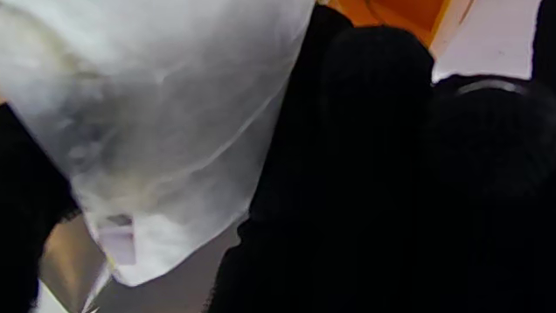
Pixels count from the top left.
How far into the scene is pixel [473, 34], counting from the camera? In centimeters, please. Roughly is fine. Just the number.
18
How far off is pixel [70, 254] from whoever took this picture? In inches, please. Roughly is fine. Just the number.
18
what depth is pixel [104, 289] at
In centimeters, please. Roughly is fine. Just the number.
43
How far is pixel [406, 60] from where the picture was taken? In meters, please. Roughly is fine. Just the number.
0.10
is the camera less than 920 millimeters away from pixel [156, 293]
Yes
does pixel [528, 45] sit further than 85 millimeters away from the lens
Yes
